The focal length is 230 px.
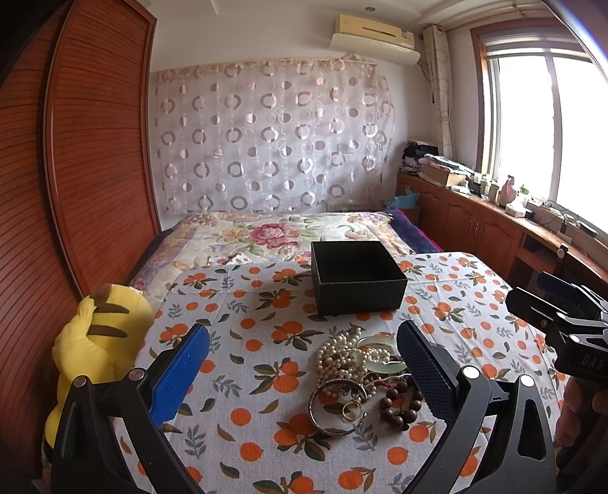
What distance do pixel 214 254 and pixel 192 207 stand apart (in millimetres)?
1312

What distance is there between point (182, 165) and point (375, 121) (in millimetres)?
1865

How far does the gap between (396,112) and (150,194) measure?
2252 millimetres

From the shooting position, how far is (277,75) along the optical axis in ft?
5.240

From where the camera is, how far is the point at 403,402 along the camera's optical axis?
0.200 meters

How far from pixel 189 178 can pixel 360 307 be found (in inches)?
83.85

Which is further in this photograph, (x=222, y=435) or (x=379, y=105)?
(x=379, y=105)

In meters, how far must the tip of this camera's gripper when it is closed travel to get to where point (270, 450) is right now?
0.148

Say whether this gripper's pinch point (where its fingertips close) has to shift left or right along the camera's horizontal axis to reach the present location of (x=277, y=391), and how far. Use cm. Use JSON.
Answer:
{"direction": "left", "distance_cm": 2.8}

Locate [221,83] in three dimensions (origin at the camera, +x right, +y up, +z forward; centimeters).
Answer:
(-72.6, 155.4, 154.9)

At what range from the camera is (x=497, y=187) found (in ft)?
4.016

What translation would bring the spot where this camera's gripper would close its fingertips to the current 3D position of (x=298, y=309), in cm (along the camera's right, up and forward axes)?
(-0.8, -4.0, 20.9)

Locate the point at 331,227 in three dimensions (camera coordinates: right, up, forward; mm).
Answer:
(159, 183, 1336)

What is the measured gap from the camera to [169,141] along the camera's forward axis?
5.590 ft

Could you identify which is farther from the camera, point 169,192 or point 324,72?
point 169,192

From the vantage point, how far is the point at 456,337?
271mm

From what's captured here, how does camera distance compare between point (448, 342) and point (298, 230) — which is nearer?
point (448, 342)

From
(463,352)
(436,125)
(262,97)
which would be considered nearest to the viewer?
(463,352)

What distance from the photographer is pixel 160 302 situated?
63.5 centimetres

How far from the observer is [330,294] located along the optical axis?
0.307 metres

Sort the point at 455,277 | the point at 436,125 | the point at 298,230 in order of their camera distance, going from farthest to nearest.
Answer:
the point at 436,125 > the point at 298,230 > the point at 455,277

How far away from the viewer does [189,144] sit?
176.9cm

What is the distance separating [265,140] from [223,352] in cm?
200.8

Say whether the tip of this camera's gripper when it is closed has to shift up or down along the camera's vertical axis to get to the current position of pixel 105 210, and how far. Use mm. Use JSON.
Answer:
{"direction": "up", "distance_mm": 230}

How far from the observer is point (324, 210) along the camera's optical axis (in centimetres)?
228.0

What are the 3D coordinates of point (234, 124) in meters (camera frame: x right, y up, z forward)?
(-0.613, 1.188, 1.762)

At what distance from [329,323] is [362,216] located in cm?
129.5
